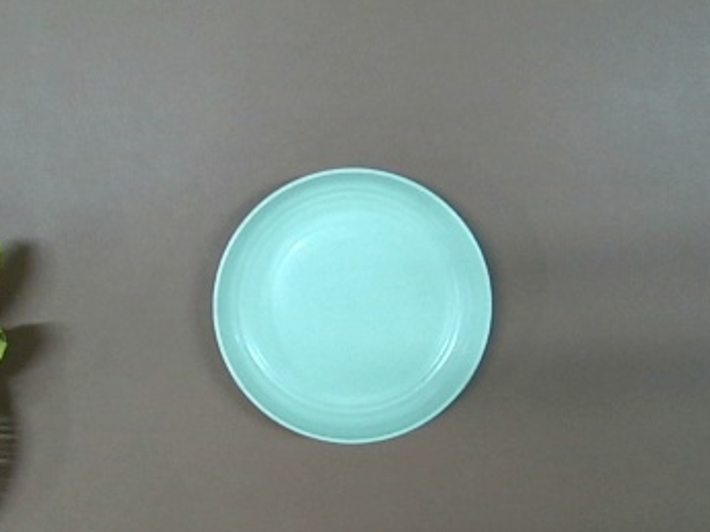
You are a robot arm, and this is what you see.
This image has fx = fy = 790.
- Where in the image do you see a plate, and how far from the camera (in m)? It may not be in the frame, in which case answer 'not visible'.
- <351, 306>, 0.584 m
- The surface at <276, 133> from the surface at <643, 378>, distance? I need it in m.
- 0.327 m.
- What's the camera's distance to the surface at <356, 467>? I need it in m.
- 0.601 m.
